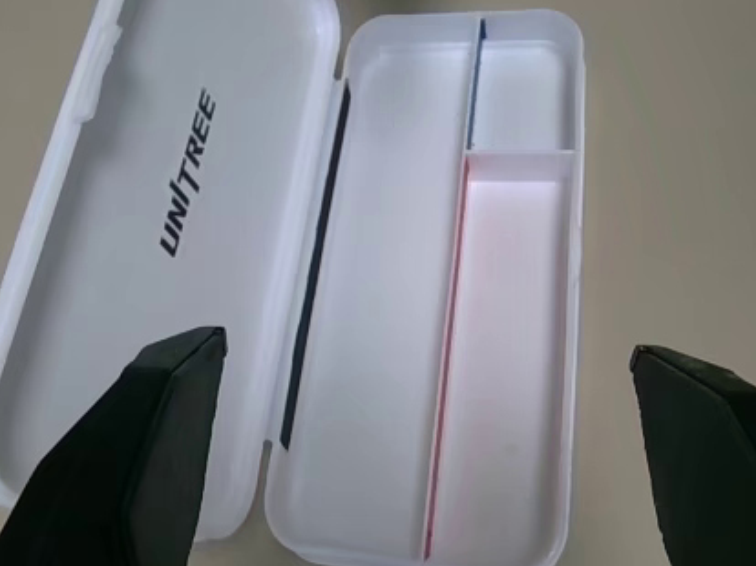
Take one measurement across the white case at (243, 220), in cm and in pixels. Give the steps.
True size: about 15.7 cm
Opposite edges: (38, 183), (578, 282)
Apparent size = sqrt((578 - 38)^2 + (282 - 183)^2) = 549 px
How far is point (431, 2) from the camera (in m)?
0.291
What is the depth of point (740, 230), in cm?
22.7
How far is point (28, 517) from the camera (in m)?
0.078
